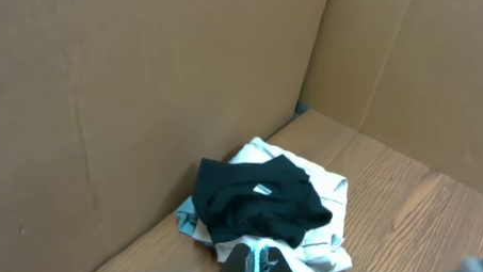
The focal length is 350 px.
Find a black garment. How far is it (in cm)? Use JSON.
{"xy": [238, 212], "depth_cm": 56.7}
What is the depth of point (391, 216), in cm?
77.4
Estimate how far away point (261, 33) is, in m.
0.660
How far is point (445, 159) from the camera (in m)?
0.877
